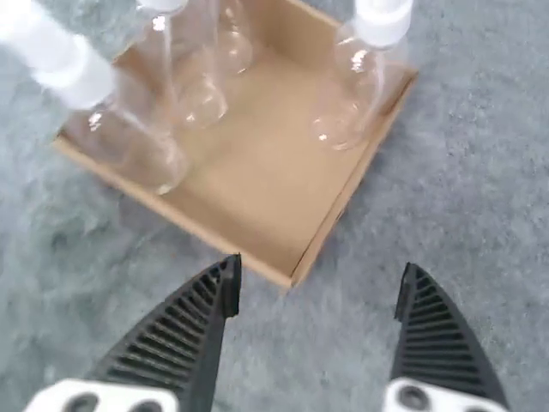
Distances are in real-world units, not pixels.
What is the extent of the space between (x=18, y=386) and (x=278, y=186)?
0.202 meters

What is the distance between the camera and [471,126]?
30.6 centimetres

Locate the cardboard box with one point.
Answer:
(339, 210)

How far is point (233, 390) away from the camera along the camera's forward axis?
0.237 m

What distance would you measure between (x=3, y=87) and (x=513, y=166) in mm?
388

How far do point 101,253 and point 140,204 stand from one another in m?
0.040

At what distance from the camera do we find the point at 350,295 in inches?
10.15

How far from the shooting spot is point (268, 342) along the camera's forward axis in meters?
0.246

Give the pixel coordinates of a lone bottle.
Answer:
(352,104)

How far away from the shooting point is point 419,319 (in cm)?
10.3

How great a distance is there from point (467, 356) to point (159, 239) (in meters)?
0.212

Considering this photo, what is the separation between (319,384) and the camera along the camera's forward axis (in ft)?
0.791

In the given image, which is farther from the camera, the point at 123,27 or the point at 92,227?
the point at 123,27

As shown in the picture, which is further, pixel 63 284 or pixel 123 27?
pixel 123 27

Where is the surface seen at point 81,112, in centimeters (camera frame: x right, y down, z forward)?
(-8.2, -3.8, 15.8)

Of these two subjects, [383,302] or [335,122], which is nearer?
[383,302]

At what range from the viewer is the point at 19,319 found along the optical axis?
0.787 ft

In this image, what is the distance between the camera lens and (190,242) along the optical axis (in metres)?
0.261

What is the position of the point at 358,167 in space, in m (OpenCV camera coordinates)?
(0.052, -0.027, 0.266)
